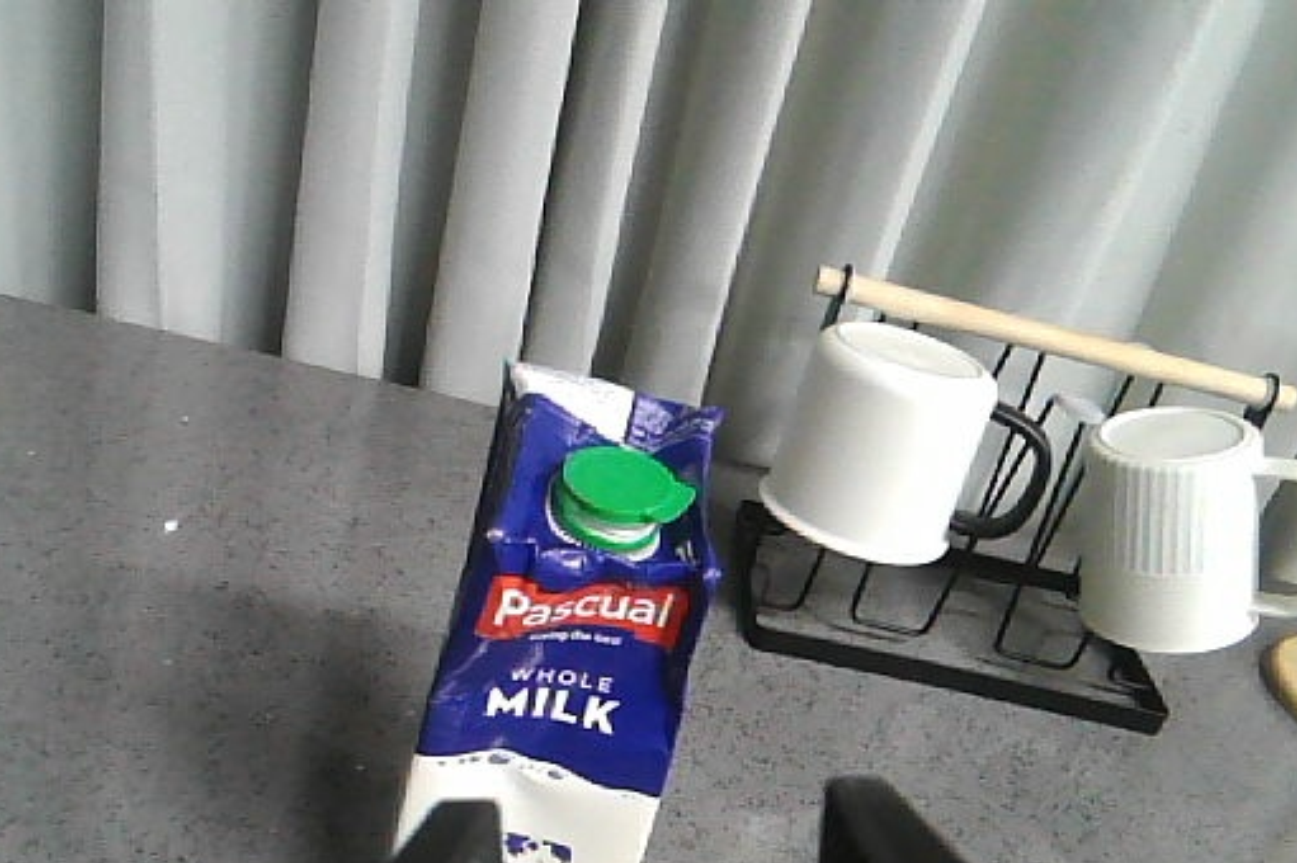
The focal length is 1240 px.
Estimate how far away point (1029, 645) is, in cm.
68.7
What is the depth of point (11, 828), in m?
0.417
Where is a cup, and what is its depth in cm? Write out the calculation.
Position in the image: (1166, 496)
Edges: (1204, 409), (1204, 651)
Apparent span = 651 - 409 = 242 px
True span: about 11.4 cm
Distance = focal length * true span / apparent span = 1240 * 11.4 / 242 = 58.4 cm
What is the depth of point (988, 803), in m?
0.569
